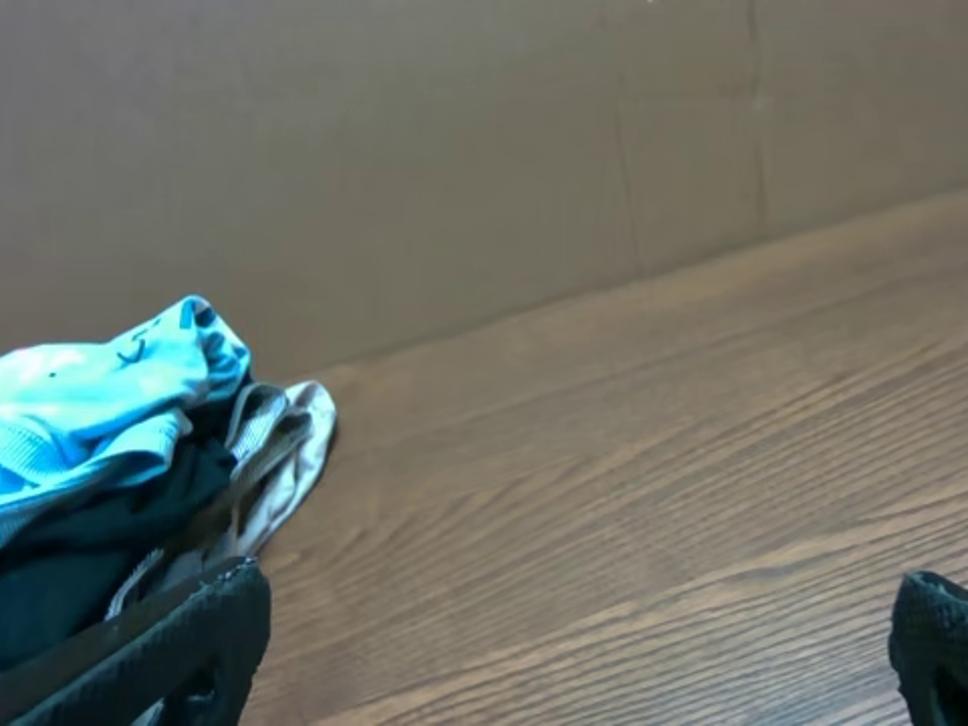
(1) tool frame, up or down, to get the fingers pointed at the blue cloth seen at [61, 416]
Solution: Down.
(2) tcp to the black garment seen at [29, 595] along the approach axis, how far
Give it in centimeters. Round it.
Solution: 11 centimeters.
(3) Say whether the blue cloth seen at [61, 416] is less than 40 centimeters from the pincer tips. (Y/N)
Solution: Y.
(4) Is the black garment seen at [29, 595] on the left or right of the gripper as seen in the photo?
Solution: Left.
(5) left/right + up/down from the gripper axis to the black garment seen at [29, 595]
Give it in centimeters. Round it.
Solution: Left: 21 centimeters / down: 12 centimeters.
